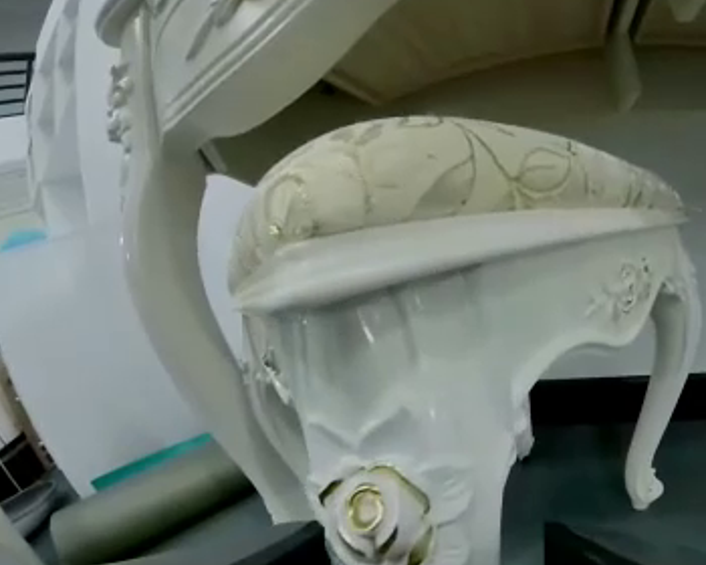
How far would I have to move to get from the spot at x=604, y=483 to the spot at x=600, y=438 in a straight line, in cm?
I'd say 10.9 cm.

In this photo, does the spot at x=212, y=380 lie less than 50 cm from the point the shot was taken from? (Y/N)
Y

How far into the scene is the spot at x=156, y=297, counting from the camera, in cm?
Estimated at 27.8 cm.

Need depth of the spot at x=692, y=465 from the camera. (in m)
Approximately 0.225 m.

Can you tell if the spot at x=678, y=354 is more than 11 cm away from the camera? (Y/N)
Y

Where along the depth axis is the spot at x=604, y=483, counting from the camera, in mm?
284 mm, roughly.

